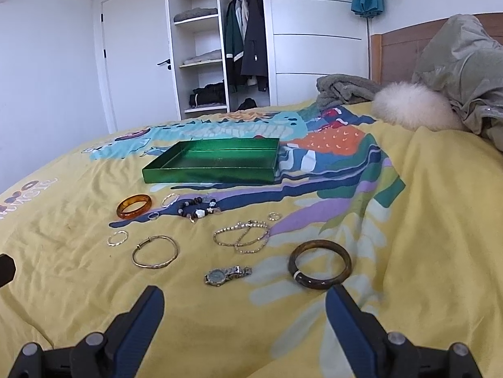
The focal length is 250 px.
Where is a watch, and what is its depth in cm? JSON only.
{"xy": [218, 276], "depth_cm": 29.5}
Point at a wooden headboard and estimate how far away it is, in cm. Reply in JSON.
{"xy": [394, 56], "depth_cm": 92.6}
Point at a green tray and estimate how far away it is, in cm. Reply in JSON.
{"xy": [249, 161], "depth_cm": 60.2}
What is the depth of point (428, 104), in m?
0.39
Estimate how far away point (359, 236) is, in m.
0.31
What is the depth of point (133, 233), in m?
0.39
